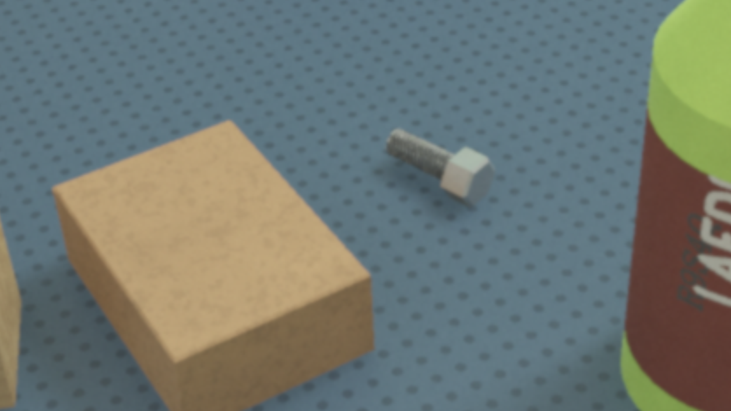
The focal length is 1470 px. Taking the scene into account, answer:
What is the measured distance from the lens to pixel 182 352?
39.5 centimetres

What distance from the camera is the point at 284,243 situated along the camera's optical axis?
42.7 centimetres

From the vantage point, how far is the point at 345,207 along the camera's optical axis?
0.487 metres

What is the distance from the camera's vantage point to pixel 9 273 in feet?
1.453

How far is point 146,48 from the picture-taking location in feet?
1.847

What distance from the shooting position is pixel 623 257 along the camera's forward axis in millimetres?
463

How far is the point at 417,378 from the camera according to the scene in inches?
16.82

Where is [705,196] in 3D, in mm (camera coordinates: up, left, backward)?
(2, -81, -350)

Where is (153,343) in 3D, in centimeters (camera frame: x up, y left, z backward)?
(-3.8, 5.9, -40.8)

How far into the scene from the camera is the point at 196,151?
462 mm

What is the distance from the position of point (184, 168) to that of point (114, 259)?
0.144 feet

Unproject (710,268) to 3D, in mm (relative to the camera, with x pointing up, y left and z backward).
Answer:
(-16, -85, -362)

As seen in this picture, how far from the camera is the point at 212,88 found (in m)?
0.541
